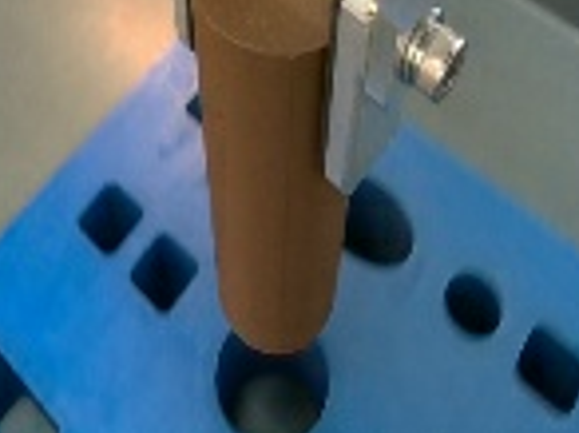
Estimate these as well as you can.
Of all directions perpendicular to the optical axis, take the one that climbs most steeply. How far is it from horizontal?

33°.

